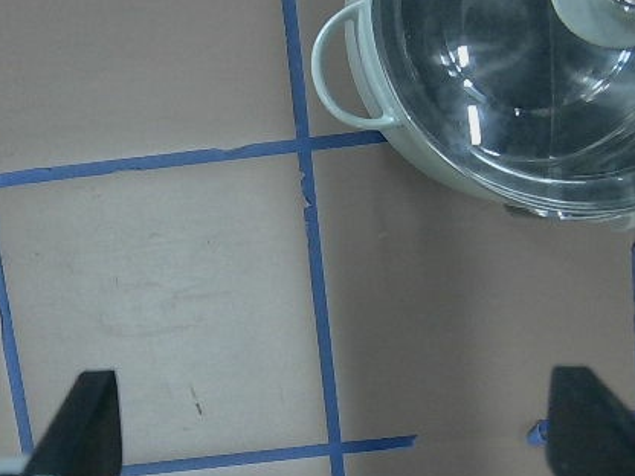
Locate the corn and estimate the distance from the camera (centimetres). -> I can't spot any corn.
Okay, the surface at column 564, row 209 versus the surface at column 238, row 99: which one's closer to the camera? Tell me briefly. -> The surface at column 564, row 209 is the nearer one.
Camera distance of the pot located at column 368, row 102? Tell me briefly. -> Roughly 44.2cm from the viewpoint.
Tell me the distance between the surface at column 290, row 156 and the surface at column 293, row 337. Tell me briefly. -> That's roughly 13.8cm.
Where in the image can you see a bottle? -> I can't find the bottle in this picture.
